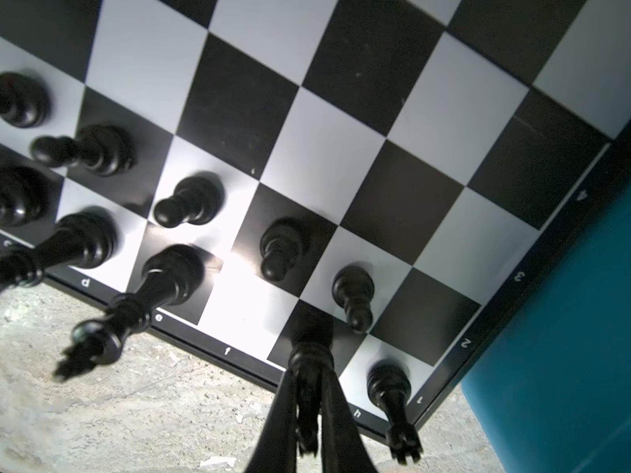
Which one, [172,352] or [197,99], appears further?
[172,352]

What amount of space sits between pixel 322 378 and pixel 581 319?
0.09 meters

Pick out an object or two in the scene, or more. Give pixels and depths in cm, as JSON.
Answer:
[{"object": "black rook", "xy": [390, 384], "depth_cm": 10.8}]

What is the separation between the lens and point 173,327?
0.360 ft

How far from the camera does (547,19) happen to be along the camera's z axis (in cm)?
7.8

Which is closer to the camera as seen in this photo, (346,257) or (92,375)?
(346,257)

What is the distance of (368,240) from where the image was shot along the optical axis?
97 mm

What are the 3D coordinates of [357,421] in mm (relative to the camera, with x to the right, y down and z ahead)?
(19, 79, 123)

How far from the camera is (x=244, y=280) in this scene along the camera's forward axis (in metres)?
0.10

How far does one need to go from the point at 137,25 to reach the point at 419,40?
86 millimetres

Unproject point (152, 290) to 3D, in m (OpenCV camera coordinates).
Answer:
(-0.053, 0.016, 0.085)

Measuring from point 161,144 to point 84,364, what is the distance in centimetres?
6.4

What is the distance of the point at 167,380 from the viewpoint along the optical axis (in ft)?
0.46

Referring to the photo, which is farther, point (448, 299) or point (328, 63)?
point (448, 299)

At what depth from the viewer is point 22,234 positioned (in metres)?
0.10

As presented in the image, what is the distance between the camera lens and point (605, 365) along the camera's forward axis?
0.269 feet

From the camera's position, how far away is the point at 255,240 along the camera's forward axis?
0.10 m

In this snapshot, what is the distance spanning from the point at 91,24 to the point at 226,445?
0.19 metres
